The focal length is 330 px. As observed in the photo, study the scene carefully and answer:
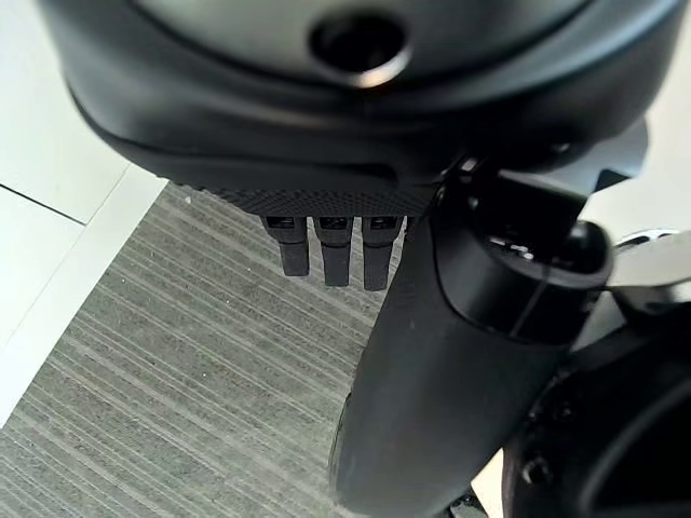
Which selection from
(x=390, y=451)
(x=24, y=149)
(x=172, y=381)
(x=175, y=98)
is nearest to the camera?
(x=175, y=98)

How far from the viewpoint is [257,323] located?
1.938 ft

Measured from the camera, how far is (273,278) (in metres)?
0.602

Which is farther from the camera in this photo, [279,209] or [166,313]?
[166,313]

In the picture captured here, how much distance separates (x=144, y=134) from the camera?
0.186 ft

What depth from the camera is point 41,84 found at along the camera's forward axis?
37.7cm

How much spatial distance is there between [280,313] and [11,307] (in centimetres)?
39.1

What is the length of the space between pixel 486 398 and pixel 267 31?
7.1 centimetres

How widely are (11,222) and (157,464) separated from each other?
0.437 m

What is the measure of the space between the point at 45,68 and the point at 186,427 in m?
0.553

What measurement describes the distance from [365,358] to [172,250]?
632mm

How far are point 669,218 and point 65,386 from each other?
36.86 inches

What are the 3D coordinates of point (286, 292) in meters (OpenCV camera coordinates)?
(-0.136, 0.041, 0.598)

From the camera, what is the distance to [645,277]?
75 mm

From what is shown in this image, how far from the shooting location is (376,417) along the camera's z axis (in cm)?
7.9

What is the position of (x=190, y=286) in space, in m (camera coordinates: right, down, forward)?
(-0.312, 0.029, 0.598)

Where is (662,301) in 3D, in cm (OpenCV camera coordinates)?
(6.6, 0.7, 7.1)

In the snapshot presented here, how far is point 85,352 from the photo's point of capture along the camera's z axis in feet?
1.917

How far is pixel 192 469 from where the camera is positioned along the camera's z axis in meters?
0.563

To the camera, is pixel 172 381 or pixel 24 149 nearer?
pixel 24 149

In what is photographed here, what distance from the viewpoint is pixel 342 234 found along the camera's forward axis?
122 millimetres

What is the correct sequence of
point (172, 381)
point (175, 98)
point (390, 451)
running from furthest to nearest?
point (172, 381)
point (390, 451)
point (175, 98)

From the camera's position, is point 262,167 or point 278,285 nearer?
point 262,167
